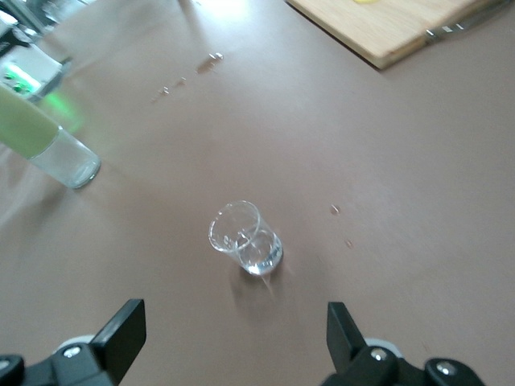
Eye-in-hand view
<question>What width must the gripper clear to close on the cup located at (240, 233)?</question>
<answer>About 4.7 cm, judging by the image.</answer>
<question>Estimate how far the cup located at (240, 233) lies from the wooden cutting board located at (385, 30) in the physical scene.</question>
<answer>The distance is about 31.9 cm.</answer>
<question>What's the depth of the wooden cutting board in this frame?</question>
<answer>Maybe 39.6 cm.</answer>
